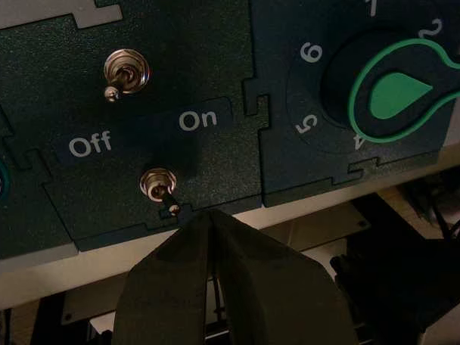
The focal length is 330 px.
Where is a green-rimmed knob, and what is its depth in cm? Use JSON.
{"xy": [398, 91], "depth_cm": 12.5}
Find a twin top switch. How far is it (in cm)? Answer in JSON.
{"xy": [125, 71], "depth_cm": 11.8}
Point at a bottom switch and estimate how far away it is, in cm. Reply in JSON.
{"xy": [159, 185], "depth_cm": 14.9}
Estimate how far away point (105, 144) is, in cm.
13.9
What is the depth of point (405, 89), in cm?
12.5
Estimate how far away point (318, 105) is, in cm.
14.6
